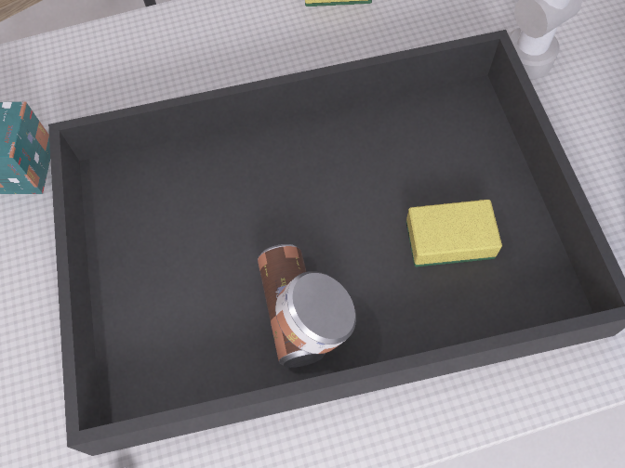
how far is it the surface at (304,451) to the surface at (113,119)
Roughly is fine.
46 centimeters
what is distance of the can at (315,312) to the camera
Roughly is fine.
67 centimeters
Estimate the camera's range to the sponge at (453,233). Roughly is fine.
76 centimeters
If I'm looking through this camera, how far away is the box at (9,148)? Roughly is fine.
77 centimeters
